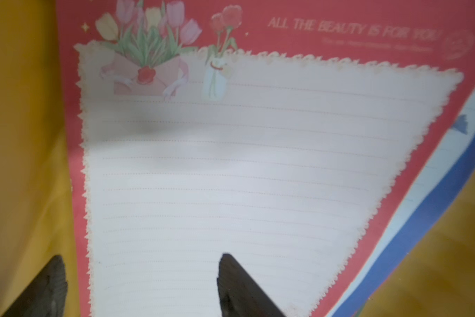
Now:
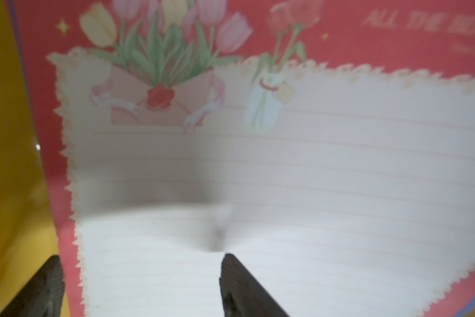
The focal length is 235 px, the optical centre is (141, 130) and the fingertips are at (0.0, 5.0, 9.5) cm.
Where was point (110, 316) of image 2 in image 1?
[110, 273]
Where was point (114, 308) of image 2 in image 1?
[113, 264]
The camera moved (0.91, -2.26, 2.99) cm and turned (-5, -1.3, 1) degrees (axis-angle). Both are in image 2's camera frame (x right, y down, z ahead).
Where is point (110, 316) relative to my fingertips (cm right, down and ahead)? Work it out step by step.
In image 1: (110, 273)
Lens distortion: small
With the camera's turn undone = (110, 273) rotated by (5, 1.3, -1) degrees = (119, 246)
Shift in y = 246 − 316 = -70 px
Pixels from centre = 246 − 130 = 116 px
Depth = (focal length × move down − pixels from centre × move ahead) / shift = (235 × (-2.26) − 116 × 2.99) / (-70) = (-531.1 − 346.84) / (-70) = -877.94 / (-70) = 12.5 cm
Right of the camera ≈ -1.6 cm
Down from the camera ≈ 9.3 cm
From the fingertips = (right, down, depth) − fingertips = (-1.6, 9.3, 12.5) − (0.0, 5.0, 9.5) = (-1.6, 4.3, 3.0) cm
Between the fingers? no
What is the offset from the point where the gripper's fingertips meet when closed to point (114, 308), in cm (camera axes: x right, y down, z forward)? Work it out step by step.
In image 1: (113, 264)
Lens distortion: small
With the camera's turn undone = (113, 264) rotated by (5, 1.3, -1) degrees = (122, 238)
Shift in y = 238 − 308 = -70 px
Pixels from centre = 238 − 130 = 108 px
Depth = (focal length × move down − pixels from centre × move ahead) / shift = (235 × (-2.26) − 108 × 2.99) / (-70) = (-531.1 − 322.92) / (-70) = -854.02 / (-70) = 12.2 cm
Right of the camera ≈ -1.4 cm
Down from the camera ≈ 8.7 cm
From the fingertips = (right, down, depth) − fingertips = (-1.4, 8.7, 12.2) − (0.0, 5.0, 9.5) = (-1.4, 3.7, 2.7) cm
Between the fingers? no
